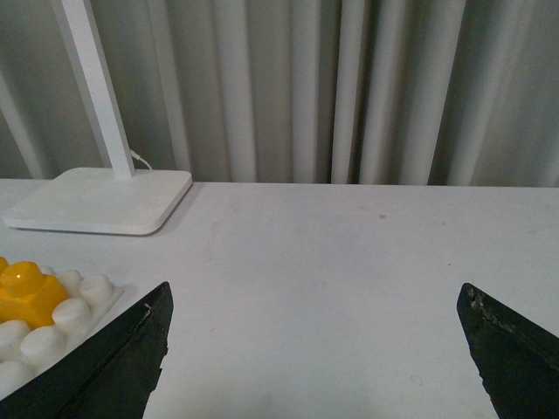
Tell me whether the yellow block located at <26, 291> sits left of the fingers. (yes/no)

yes

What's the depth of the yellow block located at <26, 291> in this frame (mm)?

The depth of the yellow block located at <26, 291> is 257 millimeters.

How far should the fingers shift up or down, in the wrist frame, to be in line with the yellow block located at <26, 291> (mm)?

Aligning the fingers with the yellow block located at <26, 291>, as seen in the wrist camera, takes a vertical move of 109 millimeters down.

